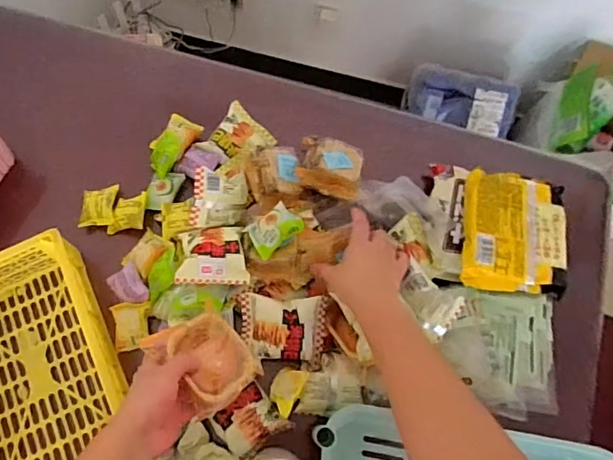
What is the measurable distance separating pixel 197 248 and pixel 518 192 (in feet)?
1.436

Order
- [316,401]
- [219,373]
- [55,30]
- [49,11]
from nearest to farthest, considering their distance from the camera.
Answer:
[219,373], [316,401], [55,30], [49,11]

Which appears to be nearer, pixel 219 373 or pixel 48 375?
pixel 219 373

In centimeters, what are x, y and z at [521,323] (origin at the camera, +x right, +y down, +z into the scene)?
(26.3, 11.5, 69.2)

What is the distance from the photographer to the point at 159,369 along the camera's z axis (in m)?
0.497

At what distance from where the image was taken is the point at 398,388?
1.588 feet

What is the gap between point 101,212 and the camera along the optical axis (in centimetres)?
70.2

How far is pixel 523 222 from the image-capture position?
27.84 inches

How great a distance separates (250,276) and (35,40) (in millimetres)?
654

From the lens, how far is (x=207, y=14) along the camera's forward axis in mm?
1416

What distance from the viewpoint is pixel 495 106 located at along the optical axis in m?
1.270

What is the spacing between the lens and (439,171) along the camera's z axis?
0.776 metres

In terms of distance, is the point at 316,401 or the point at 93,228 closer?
the point at 316,401

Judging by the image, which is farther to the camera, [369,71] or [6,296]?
[369,71]

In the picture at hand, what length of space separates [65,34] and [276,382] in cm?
76.1

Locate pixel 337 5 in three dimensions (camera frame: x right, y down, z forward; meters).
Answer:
(0.077, -0.625, 1.350)

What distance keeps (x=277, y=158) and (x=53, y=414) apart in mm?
475

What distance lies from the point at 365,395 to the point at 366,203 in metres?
0.263

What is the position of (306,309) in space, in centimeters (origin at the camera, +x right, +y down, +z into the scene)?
(-0.6, 10.1, 65.8)

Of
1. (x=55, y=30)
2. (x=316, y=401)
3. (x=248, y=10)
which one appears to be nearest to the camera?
(x=316, y=401)

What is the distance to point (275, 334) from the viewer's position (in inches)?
25.43

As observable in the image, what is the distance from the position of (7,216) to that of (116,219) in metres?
0.311

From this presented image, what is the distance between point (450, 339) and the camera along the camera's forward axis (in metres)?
0.698
